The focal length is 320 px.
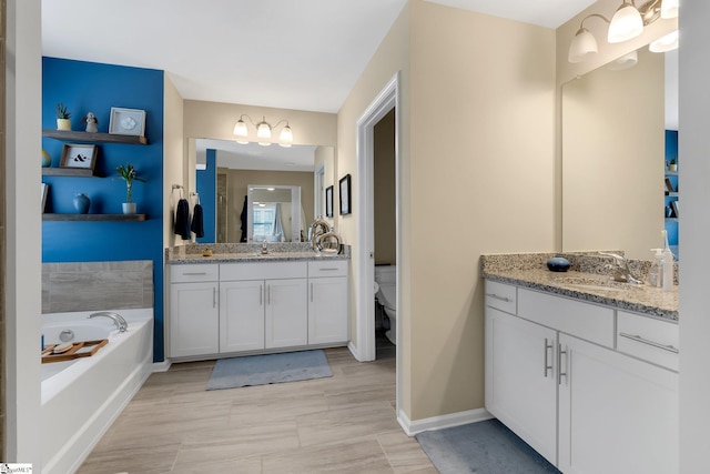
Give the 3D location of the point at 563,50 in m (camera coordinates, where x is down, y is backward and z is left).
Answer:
(-1.19, -2.05, -1.33)

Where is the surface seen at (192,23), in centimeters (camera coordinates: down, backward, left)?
(-136, -204, 104)

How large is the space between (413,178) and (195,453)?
1.87 m

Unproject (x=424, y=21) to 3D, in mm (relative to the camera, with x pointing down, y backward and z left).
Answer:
(-1222, -1820, -394)

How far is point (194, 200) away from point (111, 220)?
0.84 meters

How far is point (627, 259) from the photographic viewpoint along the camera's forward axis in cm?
178

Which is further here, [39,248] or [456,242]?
[456,242]

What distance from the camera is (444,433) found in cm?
180

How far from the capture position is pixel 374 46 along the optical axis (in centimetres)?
228

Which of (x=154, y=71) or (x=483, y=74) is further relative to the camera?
(x=154, y=71)

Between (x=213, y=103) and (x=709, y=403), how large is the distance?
3.80 meters

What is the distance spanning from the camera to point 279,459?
1.62 metres

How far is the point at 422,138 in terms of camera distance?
181 cm

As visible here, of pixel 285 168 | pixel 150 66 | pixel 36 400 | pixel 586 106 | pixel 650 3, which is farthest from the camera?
pixel 285 168

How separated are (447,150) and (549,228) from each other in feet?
2.86

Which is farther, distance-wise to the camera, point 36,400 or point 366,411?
point 366,411

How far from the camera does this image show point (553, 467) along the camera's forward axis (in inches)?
60.6

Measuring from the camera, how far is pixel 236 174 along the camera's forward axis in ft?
11.5

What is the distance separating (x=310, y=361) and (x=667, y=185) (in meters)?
2.66

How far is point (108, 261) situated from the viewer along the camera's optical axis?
101 inches

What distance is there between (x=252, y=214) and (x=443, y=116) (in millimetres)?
2402

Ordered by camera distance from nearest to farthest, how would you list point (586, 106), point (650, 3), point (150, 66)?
point (650, 3), point (586, 106), point (150, 66)

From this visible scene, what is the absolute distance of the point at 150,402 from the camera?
7.16ft
